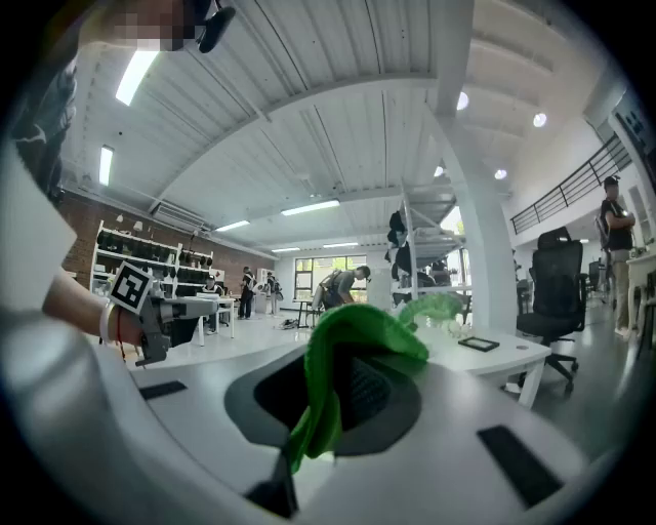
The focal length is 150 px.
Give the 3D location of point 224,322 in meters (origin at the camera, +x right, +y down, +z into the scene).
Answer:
(-2.830, 1.520, 3.476)

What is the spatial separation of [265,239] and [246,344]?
3974 mm

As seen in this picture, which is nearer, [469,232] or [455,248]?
[469,232]

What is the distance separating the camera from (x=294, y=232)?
16.378 ft

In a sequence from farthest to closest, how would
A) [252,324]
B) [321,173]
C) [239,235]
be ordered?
[239,235], [252,324], [321,173]

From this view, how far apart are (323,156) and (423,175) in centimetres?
177.9

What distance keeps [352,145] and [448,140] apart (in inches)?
51.43

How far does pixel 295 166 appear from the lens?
224.1 centimetres

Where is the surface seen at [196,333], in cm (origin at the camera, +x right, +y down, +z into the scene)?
(-276.9, 140.3, 239.5)

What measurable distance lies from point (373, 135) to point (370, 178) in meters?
0.910

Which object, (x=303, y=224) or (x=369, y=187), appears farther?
(x=303, y=224)

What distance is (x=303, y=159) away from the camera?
2.100 metres

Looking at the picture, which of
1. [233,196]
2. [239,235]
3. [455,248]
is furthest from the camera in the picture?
[239,235]

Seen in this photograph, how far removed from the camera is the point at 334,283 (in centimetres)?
241.0

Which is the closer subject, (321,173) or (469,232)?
(469,232)

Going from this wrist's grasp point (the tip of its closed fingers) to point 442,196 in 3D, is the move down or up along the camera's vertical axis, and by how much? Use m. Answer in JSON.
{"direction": "up", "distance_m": 0.718}

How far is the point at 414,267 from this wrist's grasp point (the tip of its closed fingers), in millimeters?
1187

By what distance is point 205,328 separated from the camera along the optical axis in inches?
108.30

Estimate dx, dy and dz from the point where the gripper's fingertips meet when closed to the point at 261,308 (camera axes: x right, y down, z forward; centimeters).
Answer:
(-260.4, 155.4, 525.9)

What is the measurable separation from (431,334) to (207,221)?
217.37 inches

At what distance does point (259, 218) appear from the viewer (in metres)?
3.522

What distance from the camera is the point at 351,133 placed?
64.56 inches

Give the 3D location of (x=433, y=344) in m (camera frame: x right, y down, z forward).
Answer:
(0.477, 0.371, 0.604)

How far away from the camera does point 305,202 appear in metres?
3.266

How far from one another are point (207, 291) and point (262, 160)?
2658 millimetres

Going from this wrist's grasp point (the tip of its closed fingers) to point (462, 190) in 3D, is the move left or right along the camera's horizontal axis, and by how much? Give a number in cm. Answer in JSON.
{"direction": "right", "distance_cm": 102.8}

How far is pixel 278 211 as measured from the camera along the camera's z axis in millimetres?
3403
